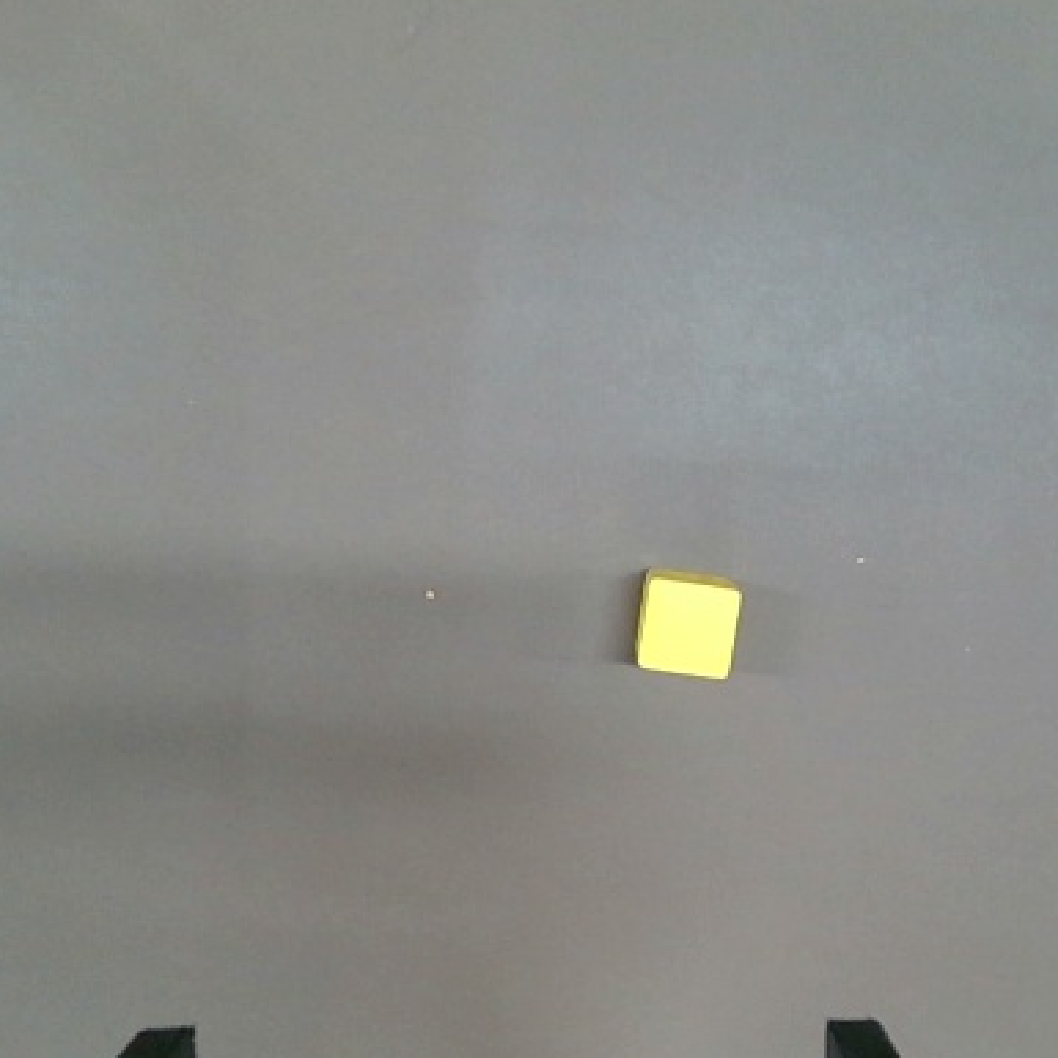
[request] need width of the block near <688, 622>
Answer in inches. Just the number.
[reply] 2.1
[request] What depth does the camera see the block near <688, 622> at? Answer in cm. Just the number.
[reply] 57.3
